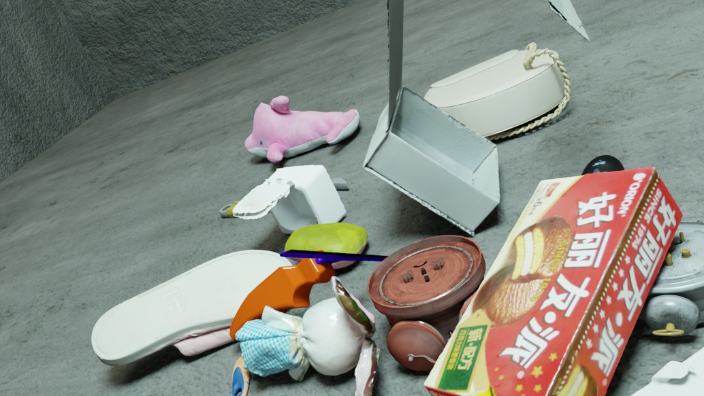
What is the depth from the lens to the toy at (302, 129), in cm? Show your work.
Edge pixels: (254, 113), (354, 132)
Actual size across the view ≈ 20.6 cm
Size in the image = √((354 - 254)² + (132 - 113)²) = 102 px
Focal length ≈ 620 px
Depth = focal length × actual size / size in the image = 620 × 20.6 / 102 = 125.2 cm
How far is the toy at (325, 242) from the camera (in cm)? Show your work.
Edge pixels: (298, 228), (362, 252)
Actual size across the view ≈ 9.1 cm
Size in the image = √((362 - 298)² + (252 - 228)²) = 68 px
Depth = focal length × actual size / size in the image = 620 × 9.1 / 68 = 83.0 cm
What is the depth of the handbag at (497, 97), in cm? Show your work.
Edge pixels: (435, 106), (558, 54)
Actual size across the view ≈ 21.2 cm
Size in the image = √((558 - 435)² + (106 - 54)²) = 134 px
Depth = focal length × actual size / size in the image = 620 × 21.2 / 134 = 98.1 cm
